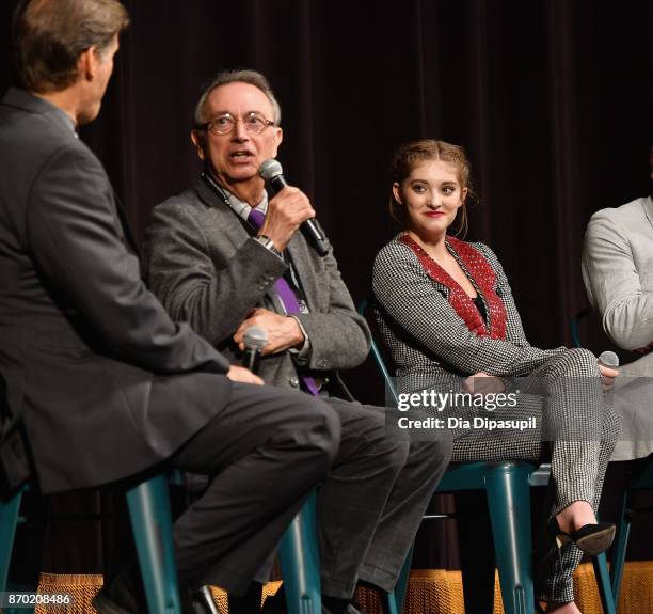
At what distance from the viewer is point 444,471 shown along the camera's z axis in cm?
471

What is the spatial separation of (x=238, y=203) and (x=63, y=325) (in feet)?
4.73

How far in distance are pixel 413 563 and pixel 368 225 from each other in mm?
1049

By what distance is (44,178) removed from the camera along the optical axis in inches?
132

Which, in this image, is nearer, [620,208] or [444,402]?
[444,402]

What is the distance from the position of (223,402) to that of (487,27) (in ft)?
12.9

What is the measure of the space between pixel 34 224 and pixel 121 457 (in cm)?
37

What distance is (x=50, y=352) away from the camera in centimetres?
340

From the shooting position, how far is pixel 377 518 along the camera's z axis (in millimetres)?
4191

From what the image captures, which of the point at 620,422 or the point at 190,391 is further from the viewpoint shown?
the point at 620,422

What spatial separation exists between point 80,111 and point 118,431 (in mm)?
647

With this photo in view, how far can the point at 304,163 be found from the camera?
6.48m

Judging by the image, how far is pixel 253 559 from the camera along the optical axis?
143 inches

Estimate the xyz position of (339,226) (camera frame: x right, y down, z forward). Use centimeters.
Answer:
(4, -24, 674)

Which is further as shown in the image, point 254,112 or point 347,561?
point 254,112

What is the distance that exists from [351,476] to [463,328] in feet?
3.65

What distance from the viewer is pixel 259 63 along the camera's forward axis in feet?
21.2

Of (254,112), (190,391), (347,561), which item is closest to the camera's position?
(190,391)

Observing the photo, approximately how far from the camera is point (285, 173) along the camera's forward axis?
6.53m

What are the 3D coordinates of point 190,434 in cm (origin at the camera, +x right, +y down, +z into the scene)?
(-21, 20, 345)

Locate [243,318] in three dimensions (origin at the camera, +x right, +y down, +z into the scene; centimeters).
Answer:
(-16, 2, 424)

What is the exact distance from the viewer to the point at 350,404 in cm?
445

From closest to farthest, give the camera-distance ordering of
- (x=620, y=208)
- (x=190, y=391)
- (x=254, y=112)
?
(x=190, y=391), (x=254, y=112), (x=620, y=208)
